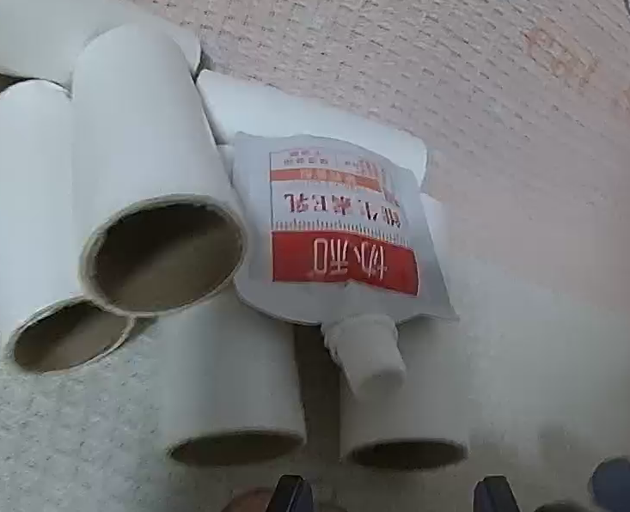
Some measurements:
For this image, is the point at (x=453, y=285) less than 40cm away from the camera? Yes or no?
Yes

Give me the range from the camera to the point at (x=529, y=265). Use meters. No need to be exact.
About 0.26m

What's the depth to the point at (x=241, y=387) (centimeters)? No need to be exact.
About 14cm

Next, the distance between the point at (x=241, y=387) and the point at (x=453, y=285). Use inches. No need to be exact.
About 5in

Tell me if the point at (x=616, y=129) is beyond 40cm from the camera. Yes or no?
No

